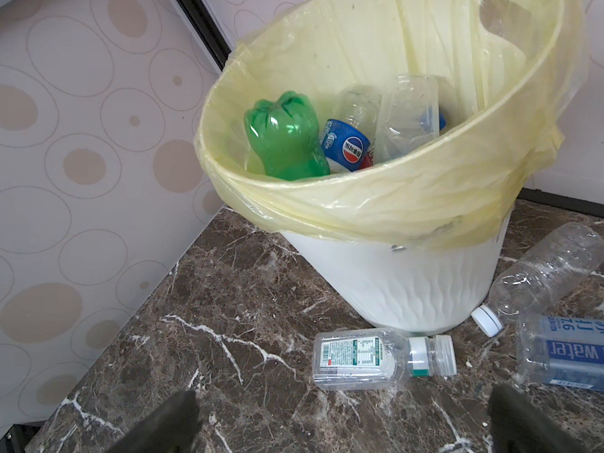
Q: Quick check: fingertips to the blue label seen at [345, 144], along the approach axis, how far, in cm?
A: 28 centimetres
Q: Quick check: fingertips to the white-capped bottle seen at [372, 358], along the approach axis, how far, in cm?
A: 18 centimetres
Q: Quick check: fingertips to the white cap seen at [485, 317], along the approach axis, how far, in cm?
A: 20 centimetres
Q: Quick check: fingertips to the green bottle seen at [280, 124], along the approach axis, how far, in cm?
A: 21 centimetres
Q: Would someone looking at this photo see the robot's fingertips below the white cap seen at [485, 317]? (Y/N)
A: Y
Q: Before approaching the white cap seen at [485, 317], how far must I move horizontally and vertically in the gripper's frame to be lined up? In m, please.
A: 0.17 metres to the right, 0.15 metres down
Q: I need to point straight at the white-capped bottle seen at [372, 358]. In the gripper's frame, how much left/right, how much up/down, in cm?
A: 3 centimetres to the right, 18 centimetres down
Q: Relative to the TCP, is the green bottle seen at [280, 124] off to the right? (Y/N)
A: N
